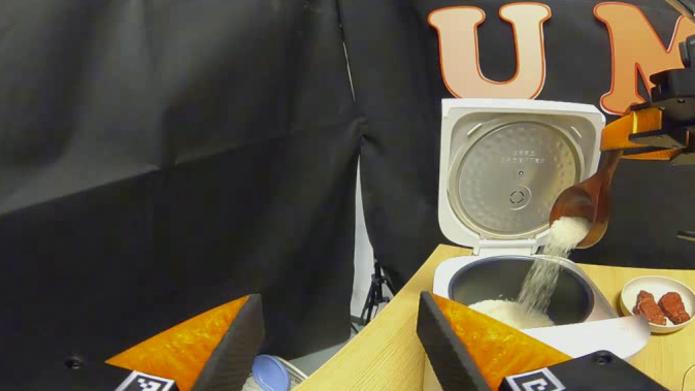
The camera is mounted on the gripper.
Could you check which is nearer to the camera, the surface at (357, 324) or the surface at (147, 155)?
That would be the surface at (147, 155).
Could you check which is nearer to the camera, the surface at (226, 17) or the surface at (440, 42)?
That would be the surface at (226, 17).
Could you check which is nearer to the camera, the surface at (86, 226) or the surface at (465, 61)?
That would be the surface at (86, 226).
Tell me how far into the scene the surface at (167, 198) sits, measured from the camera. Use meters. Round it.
Roughly 0.55 meters from the viewpoint.
